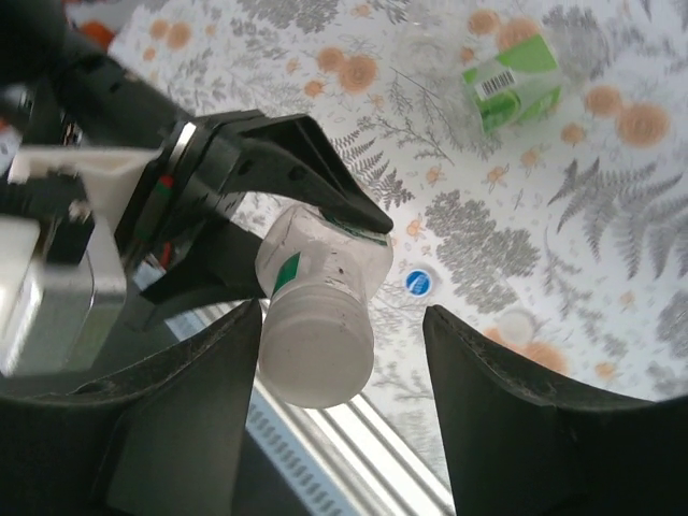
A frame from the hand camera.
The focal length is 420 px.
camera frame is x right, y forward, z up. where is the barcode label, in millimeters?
(127, 376, 150)
